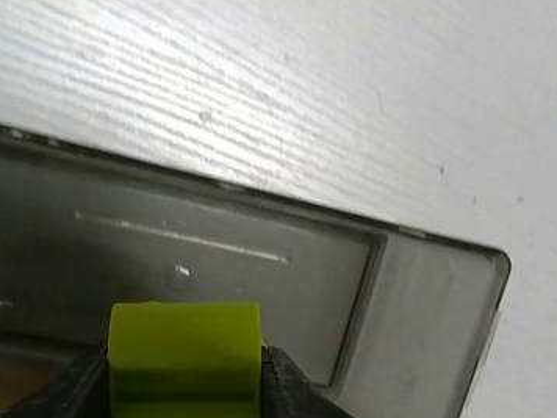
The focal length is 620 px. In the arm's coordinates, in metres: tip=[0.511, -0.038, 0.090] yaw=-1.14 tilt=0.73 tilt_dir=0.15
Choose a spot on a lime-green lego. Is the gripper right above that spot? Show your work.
Lime-green lego: at (183, 360)
Where the gripper would land: (189, 358)
Gap right in the picture: about -0.006 m
Gap up in the picture: about 0.007 m
Picture right, in the arm's axes = (cos(yaw), sin(yaw)) = (cos(-1.14), sin(-1.14)) = (0.418, -0.909)
Picture up, in the arm's axes = (-sin(yaw), cos(yaw)) = (0.909, 0.418)
Move = gap right * picture right + gap up * picture up = -0.006 * (0.418, -0.909) + 0.007 * (0.909, 0.418) = (0.004, 0.008) m
Target = tip + move = (0.511, -0.038) + (0.004, 0.008) = (0.515, -0.030) m
Length of the move = sqrt(0.004^2 + 0.008^2) = 0.009 m
Lined up (within 0.02 m)? 0.009 < 0.02, so yes
